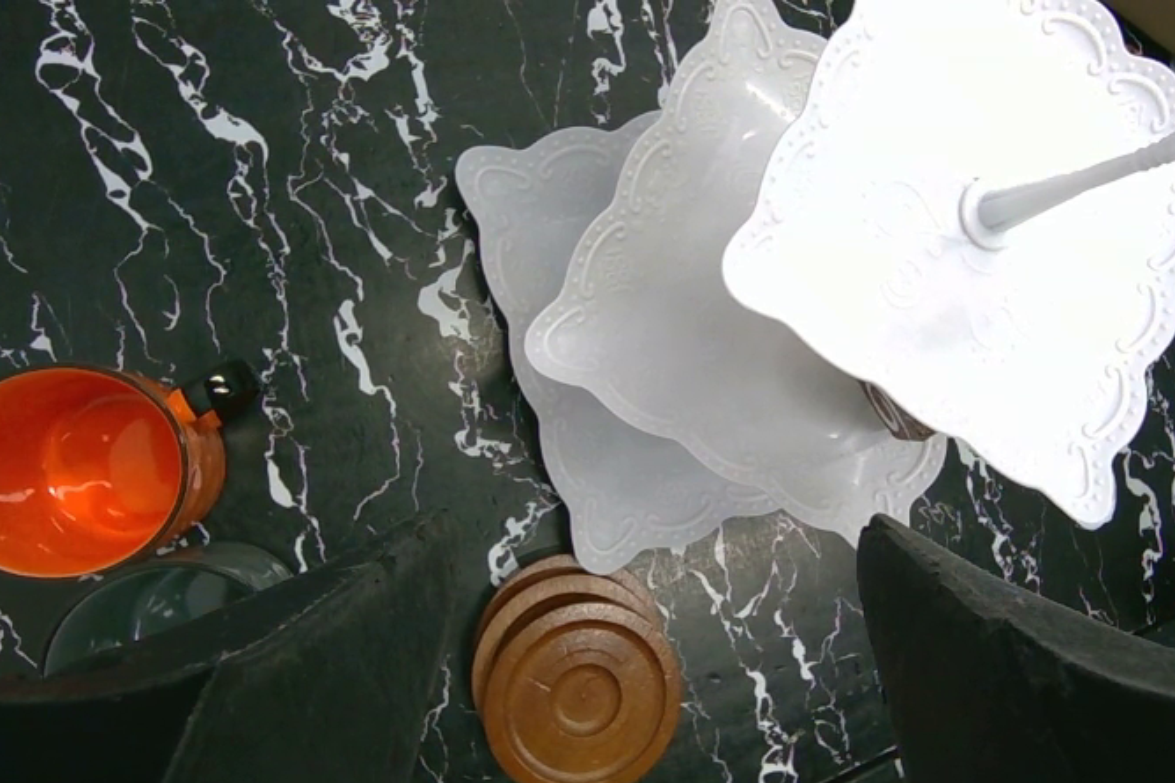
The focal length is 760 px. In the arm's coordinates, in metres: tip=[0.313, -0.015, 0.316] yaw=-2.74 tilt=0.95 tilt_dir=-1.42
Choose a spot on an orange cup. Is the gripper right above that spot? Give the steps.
Orange cup: pixel (76, 449)
Going straight down, the gripper lands at: (490, 474)
Gap right in the picture ≈ -0.198 m
Gap up in the picture ≈ 0.015 m
Picture right, in the arm's axes = (cos(yaw), sin(yaw)) = (cos(-2.74), sin(-2.74)) = (-0.920, -0.391)
Picture up, in the arm's axes = (-sin(yaw), cos(yaw)) = (0.391, -0.920)
Move = gap right × picture right + gap up × picture up = -0.198 × (-0.920, -0.391) + 0.015 × (0.391, -0.920) = (0.188, 0.064) m
Goal = tip + move = (0.313, -0.015) + (0.188, 0.064) = (0.501, 0.049) m
Distance to move = √(0.188² + 0.064²) = 0.199 m
Lined up (within 0.02 m)? 0.199 ≥ 0.02, so no
